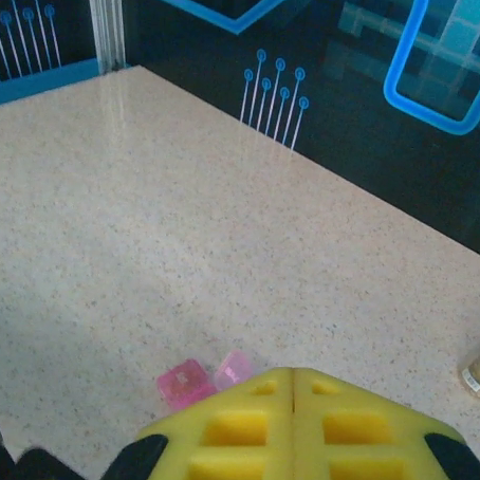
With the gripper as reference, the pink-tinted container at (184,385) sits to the left.
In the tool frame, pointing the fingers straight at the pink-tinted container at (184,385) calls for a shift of 9.3 cm to the left and 20.4 cm down.
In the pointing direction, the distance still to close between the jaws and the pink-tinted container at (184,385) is 19.7 cm.
